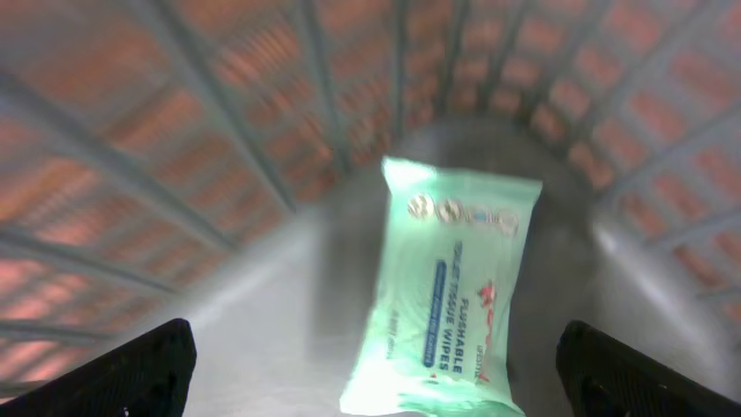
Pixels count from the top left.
- Please say distance from gripper finger tip until the teal wipes packet.
1. 0.143 metres 2. 0.654 metres 3. 0.067 metres 4. 0.306 metres
- 1.
